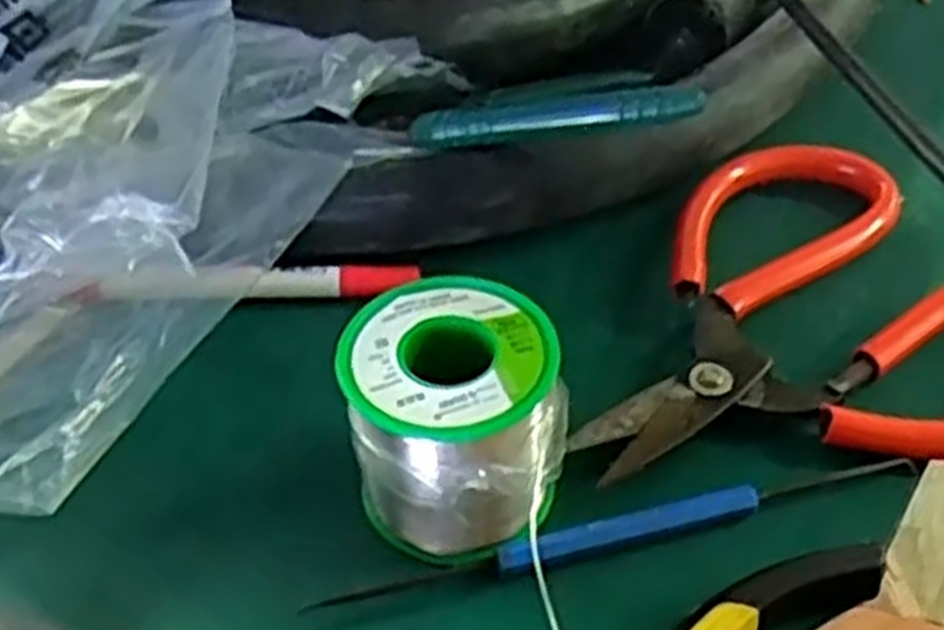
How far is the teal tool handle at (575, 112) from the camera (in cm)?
34.2
